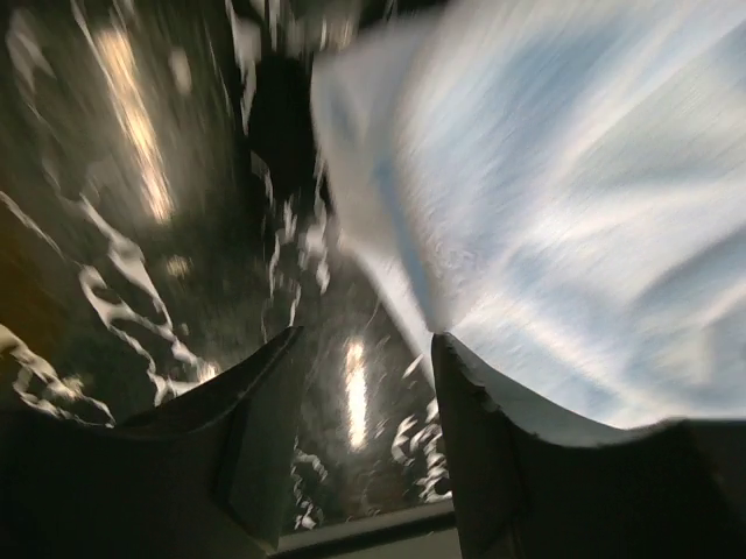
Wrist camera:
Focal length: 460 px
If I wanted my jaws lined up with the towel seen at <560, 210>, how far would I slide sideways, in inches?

right by 3.0

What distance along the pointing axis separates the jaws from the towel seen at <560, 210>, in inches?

2.3

